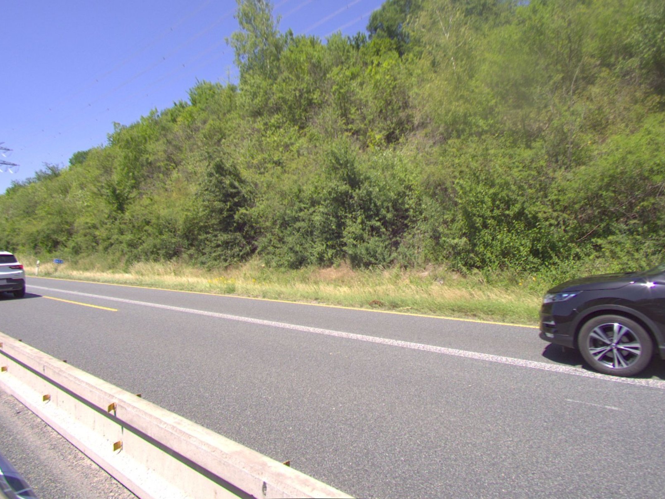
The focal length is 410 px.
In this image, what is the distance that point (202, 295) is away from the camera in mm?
14097

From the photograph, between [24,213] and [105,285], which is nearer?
[105,285]

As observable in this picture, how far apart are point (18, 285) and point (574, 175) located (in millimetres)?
16119

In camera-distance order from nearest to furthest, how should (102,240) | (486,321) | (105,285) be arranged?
1. (486,321)
2. (105,285)
3. (102,240)

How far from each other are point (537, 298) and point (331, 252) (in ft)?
25.6

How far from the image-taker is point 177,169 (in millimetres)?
31485

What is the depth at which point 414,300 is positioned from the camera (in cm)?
1026

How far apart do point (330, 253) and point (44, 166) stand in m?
62.1

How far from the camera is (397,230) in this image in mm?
14984

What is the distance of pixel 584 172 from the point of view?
437 inches

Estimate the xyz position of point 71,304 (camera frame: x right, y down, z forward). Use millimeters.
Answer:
(-7856, 1611, 12222)

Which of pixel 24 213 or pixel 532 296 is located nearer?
pixel 532 296

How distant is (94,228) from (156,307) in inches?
944

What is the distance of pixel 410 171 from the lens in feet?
50.6

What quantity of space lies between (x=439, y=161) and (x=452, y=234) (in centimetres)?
288

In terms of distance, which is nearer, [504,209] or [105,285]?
[504,209]

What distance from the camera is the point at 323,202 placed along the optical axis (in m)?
16.2

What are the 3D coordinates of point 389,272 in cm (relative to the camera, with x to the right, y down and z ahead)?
(191, 76, 1404)

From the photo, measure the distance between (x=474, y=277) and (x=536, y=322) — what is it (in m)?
3.60

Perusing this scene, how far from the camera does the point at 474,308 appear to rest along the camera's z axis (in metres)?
9.21

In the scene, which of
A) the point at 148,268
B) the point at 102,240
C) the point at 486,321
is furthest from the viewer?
the point at 102,240

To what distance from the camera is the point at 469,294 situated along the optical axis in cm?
990

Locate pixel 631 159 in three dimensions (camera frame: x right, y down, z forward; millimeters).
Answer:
(7068, -2078, 10059)
